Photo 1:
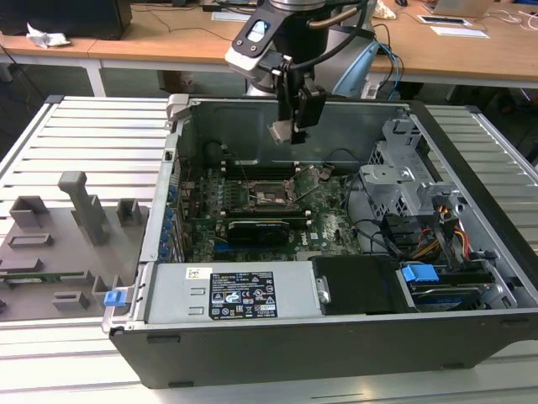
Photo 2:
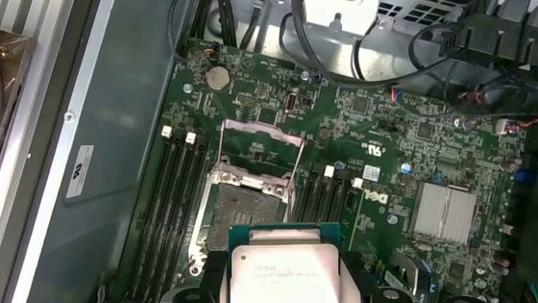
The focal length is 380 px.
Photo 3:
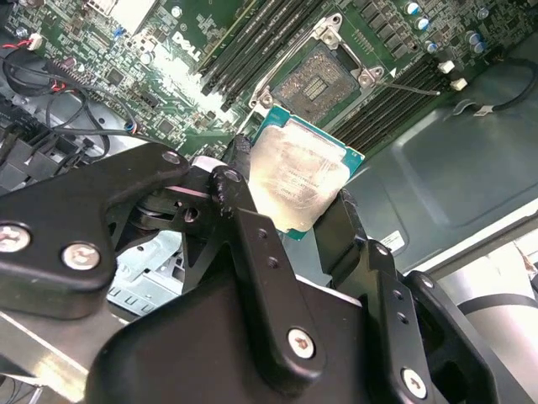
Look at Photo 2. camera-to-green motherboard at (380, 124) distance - 0.322m
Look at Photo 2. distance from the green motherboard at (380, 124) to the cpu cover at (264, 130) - 0.098m
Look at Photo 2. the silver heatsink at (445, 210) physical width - 0.047m
